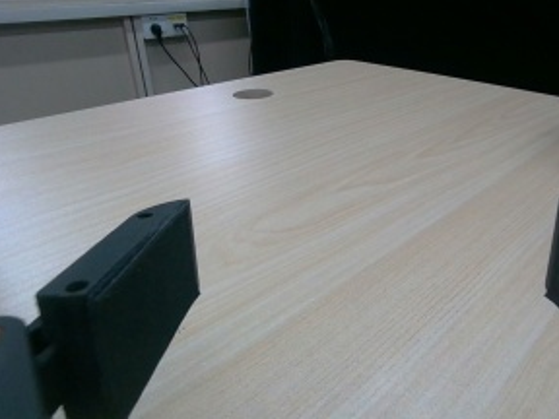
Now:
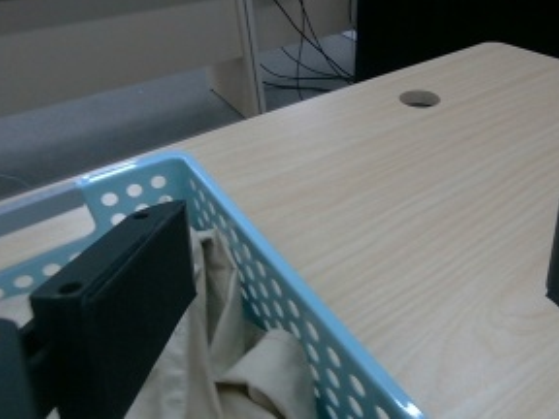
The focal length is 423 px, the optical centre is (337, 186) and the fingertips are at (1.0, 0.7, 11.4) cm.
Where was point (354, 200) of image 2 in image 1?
[141, 161]
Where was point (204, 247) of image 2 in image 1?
out of view
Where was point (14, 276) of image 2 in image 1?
out of view
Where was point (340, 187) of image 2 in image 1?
[133, 152]
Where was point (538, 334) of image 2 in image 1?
[283, 243]
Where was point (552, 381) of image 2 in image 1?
[278, 278]
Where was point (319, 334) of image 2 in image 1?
out of view
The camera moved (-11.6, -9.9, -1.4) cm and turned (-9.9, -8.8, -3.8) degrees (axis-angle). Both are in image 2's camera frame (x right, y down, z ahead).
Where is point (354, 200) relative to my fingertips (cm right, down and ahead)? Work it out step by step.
Same point in image 1: (141, 161)
Lens distortion: small
Without the rotation = (141, 161) rotated by (9.9, 8.8, 3.8) degrees = (216, 79)
Parallax in x = 216 - 354 = -138 px
Pixels from centre = 216 - 337 = -121 px
Depth = (focal length * move right - pixels from centre * move ahead) / parallax = (423 * (-11.6) - (-121) * (-1.4)) / (-138) = (-4906.8 - 169.4) / (-138) = -5076.2 / (-138) = 36.8 cm
Right of the camera = (x - centre x) * depth / focal length = (354 - 337) * 36.8 / 423 = 1.5 cm
Down from the camera = (y - centre y) * depth / focal length = (200 - 186) * 36.8 / 423 = 1.2 cm
From the fingertips = (right, down, depth) - fingertips = (1.5, 1.2, 36.8) - (1.0, 0.7, 11.4) = (0.5, 0.5, 25.4) cm
Between the fingers? no
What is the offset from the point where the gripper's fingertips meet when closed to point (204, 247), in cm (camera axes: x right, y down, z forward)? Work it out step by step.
Same point in image 1: out of view, so can't triangulate
Depth by eye ~ 24.6 cm
Right of the camera = (x - centre x) * depth / focal length = (204 - 337) * 24.6 / 423 = -7.7 cm
Down from the camera = (y - centre y) * depth / focal length = (247 - 186) * 24.6 / 423 = 3.5 cm
From the fingertips = (right, down, depth) - fingertips = (-7.7, 3.5, 24.6) - (1.0, 0.7, 11.4) = (-8.7, 2.8, 13.2) cm
Between the fingers? no
